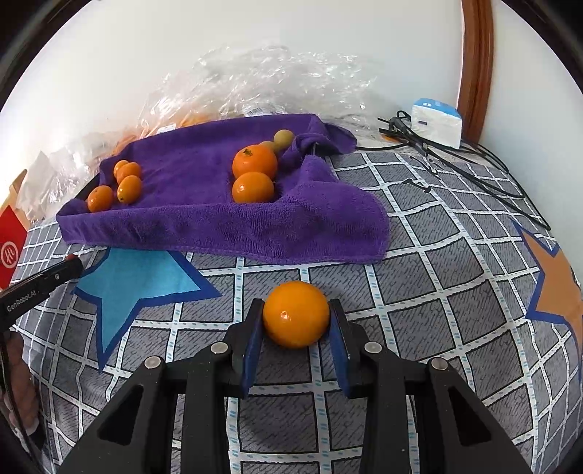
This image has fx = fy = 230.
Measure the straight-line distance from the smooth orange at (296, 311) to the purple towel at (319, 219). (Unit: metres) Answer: It comes to 0.057 metres.
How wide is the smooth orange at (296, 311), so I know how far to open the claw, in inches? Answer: It measures about 1.2 inches.
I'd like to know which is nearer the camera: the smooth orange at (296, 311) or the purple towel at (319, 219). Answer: The smooth orange, by the look of it.
